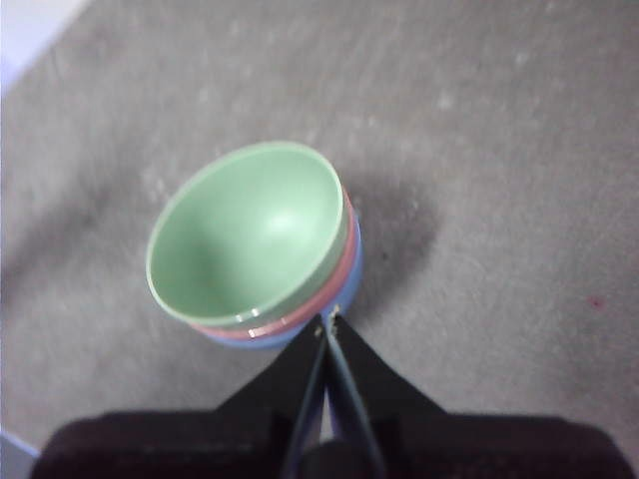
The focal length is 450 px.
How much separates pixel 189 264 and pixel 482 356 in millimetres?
231

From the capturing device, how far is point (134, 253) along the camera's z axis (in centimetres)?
48.5

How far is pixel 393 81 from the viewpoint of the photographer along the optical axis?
499 mm

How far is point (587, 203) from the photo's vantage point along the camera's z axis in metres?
0.358

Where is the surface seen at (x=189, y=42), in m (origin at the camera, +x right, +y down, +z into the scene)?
(-0.208, -0.294, 0.680)

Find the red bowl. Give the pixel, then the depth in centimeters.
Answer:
(344, 261), 30.3 centimeters

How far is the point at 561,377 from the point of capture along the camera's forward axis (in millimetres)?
303

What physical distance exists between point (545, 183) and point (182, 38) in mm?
574

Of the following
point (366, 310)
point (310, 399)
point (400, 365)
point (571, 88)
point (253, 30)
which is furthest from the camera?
point (253, 30)

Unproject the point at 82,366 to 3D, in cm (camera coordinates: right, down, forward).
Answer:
(-23.2, 12.2, 42.8)

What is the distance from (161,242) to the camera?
33.3 centimetres

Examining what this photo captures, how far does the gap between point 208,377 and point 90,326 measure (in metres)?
0.154

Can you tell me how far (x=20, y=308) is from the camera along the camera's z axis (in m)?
0.493

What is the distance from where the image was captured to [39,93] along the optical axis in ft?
2.440

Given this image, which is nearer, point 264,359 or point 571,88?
point 264,359

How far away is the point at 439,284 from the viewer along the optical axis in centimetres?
36.3

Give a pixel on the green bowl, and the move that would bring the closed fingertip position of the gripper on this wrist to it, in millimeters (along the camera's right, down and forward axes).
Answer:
(249, 232), offset (-67, -31, 253)

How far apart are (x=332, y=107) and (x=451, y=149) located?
151mm

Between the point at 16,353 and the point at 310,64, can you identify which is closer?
the point at 16,353
